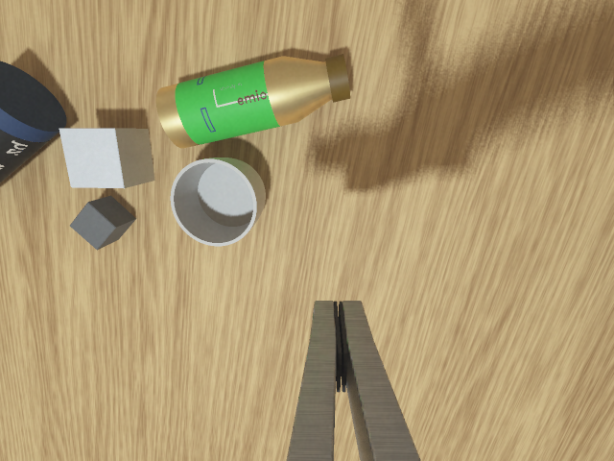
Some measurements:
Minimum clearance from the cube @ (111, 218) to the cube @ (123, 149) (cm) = 1.4
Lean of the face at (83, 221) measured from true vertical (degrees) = 90
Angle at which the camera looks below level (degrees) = 73
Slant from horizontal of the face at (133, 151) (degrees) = 90
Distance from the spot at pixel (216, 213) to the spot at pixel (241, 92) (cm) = 11.3
